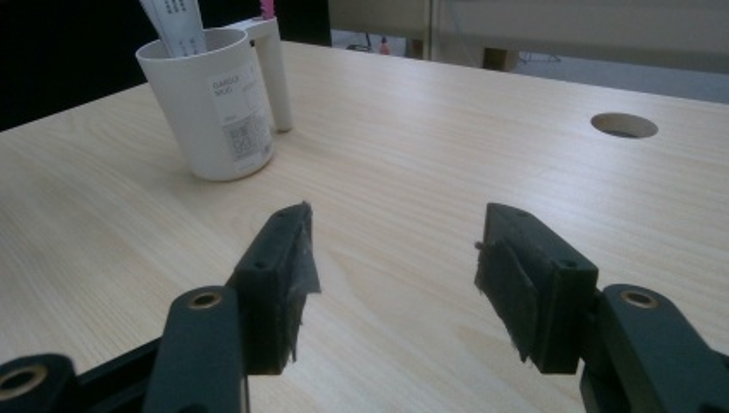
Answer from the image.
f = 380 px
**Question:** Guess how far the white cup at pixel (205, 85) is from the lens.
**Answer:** 24 centimeters

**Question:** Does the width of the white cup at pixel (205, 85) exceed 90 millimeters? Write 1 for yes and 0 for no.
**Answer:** 0

